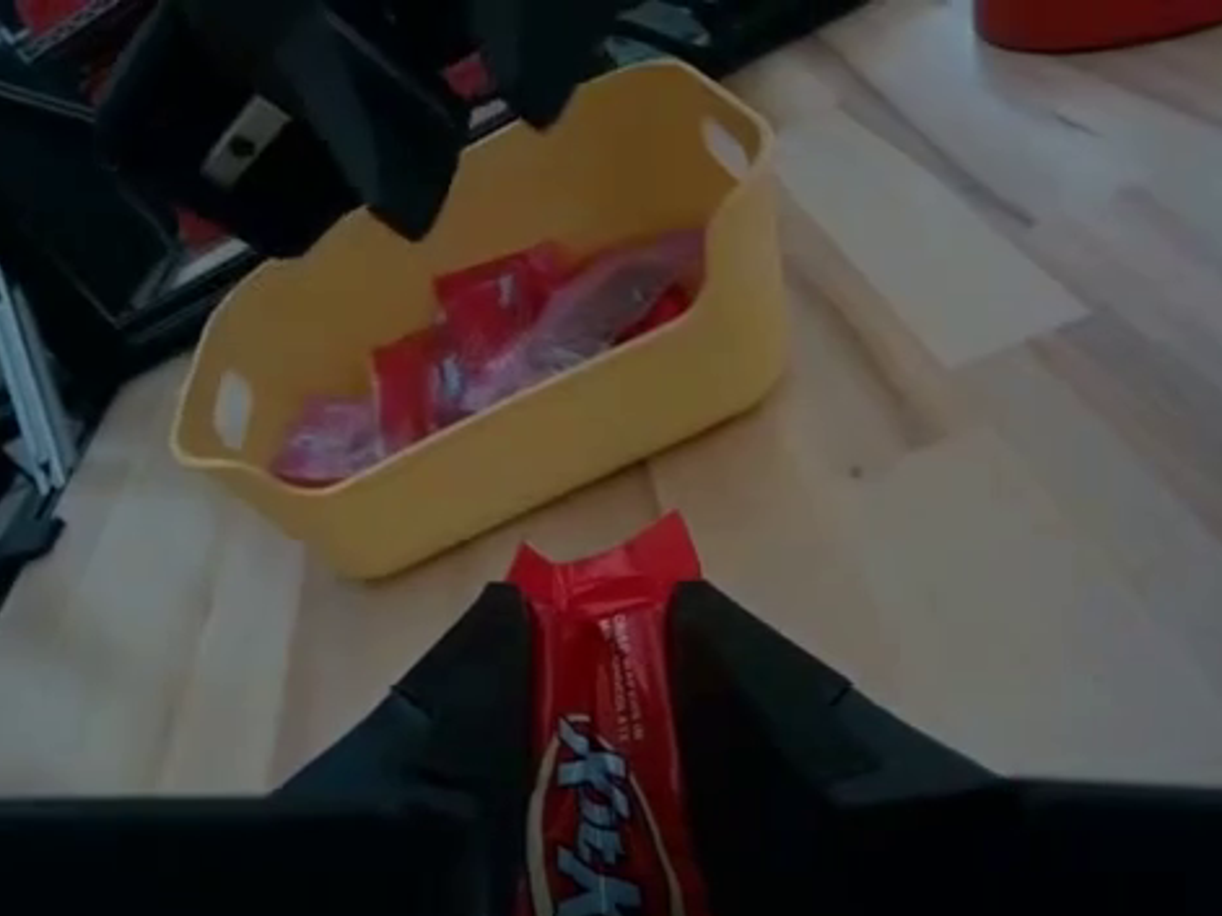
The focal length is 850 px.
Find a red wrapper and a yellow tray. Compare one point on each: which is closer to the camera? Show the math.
Red wrapper: at (613, 880), depth: about 8.9 cm
Yellow tray: at (642, 167), depth: about 33.9 cm
Compare the depths: 8.9 < 33.9
Answer: red wrapper
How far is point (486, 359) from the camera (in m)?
0.315
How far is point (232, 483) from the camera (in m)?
0.263
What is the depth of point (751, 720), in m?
0.071
